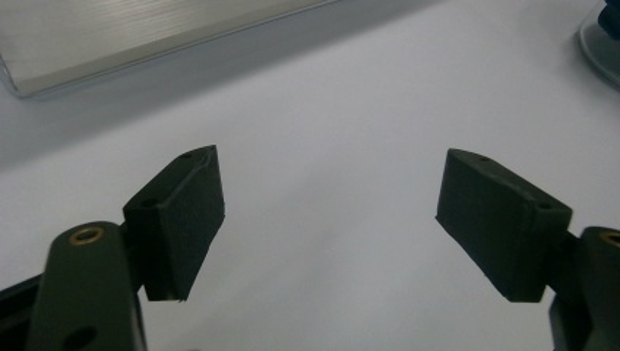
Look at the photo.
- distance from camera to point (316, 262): 17 centimetres
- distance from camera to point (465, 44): 30 centimetres
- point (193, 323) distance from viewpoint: 15 centimetres
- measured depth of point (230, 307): 16 centimetres
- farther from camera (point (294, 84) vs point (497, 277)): point (294, 84)
